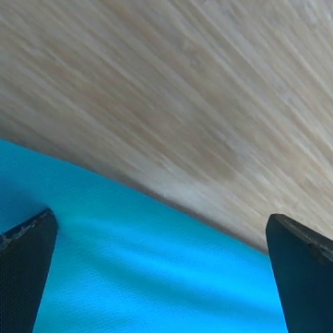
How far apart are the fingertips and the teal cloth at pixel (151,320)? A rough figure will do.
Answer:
The distance from the fingertips to the teal cloth at pixel (151,320) is 6 centimetres.
